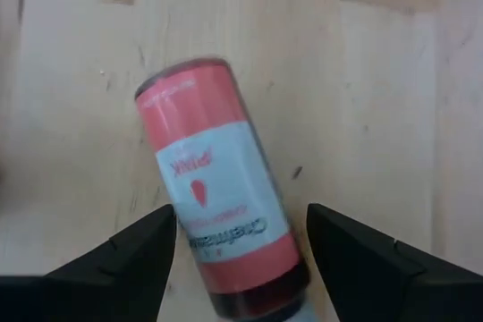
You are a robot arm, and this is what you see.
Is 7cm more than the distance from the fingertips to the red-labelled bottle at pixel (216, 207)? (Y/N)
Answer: Y
